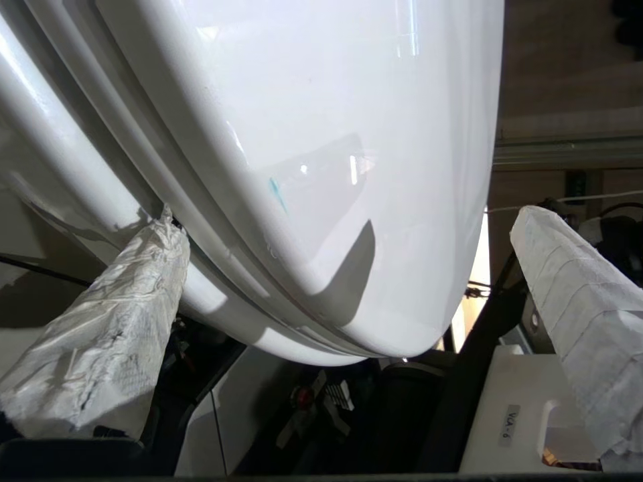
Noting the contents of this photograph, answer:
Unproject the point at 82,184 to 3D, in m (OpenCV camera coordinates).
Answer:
(-0.062, -0.015, 0.111)

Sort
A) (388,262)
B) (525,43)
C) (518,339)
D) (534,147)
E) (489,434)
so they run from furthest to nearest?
(525,43)
(534,147)
(518,339)
(489,434)
(388,262)

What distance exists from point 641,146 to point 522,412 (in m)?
0.88

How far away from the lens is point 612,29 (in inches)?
49.80

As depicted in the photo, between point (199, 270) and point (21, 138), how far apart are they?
6.0cm

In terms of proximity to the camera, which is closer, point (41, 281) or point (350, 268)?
point (350, 268)

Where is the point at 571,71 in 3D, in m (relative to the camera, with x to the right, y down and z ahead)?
(0.764, -0.516, 1.342)

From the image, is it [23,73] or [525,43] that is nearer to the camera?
[23,73]

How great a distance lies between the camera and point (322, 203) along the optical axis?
0.467 ft

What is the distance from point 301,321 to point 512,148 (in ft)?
3.57

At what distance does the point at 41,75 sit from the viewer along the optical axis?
9.7cm

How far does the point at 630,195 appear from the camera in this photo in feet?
3.36

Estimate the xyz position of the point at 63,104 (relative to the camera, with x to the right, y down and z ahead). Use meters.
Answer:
(-0.061, -0.032, 0.102)

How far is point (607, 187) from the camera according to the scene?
1052 millimetres

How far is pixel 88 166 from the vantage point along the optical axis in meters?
0.11

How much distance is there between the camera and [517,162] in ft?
3.60

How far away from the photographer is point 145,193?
0.12 metres

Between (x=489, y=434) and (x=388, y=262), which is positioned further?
(x=489, y=434)

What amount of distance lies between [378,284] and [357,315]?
0.02 m

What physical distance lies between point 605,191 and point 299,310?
1.15m

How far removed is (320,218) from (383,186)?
0.165ft

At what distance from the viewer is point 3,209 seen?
0.45 metres

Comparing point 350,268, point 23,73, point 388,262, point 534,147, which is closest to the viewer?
point 23,73
